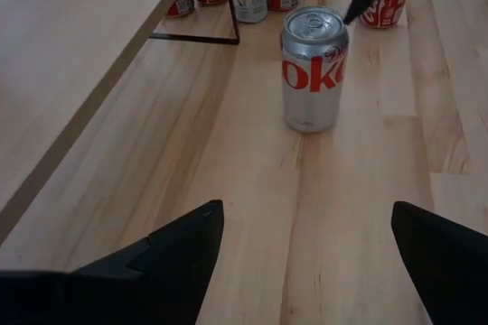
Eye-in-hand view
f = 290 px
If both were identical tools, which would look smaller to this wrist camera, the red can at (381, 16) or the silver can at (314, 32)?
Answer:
The red can
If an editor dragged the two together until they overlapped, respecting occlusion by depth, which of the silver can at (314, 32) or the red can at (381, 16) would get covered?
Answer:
The red can
